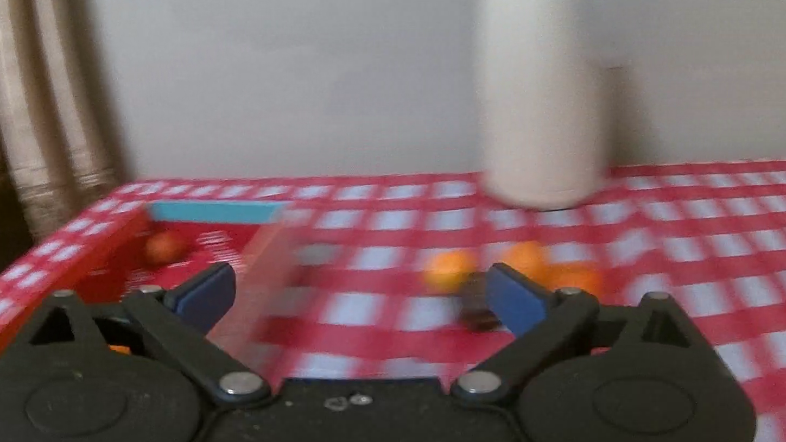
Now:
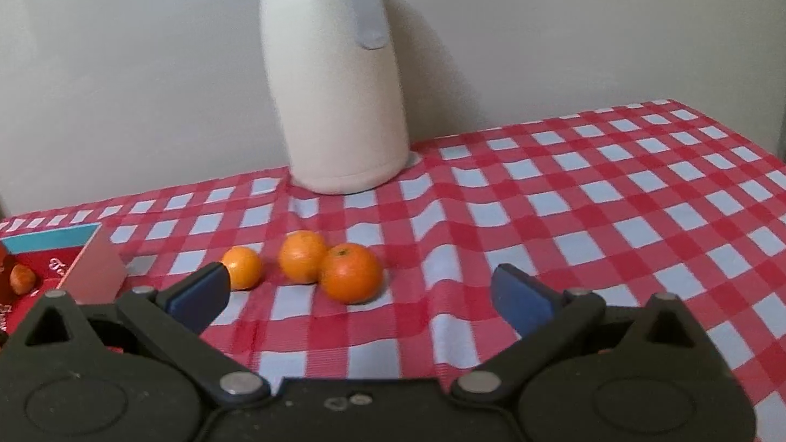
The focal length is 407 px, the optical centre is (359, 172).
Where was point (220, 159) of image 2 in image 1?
[396, 155]
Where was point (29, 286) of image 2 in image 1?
[171, 257]
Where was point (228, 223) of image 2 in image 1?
[414, 223]
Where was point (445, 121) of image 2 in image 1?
[626, 149]
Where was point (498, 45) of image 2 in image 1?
[682, 80]
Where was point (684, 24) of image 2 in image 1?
out of view
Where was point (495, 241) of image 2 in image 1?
[692, 276]
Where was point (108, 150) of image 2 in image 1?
[273, 129]
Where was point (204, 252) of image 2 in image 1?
[391, 250]
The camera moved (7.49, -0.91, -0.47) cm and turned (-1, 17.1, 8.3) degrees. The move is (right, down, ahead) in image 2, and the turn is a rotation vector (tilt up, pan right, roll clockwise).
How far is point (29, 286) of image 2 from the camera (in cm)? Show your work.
In image 1: (171, 257)
Lens distortion: too large to triangulate
Estimated depth: about 30.3 cm
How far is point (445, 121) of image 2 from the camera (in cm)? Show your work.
In image 1: (626, 149)
Lens distortion: too large to triangulate
Estimated depth: about 50.4 cm
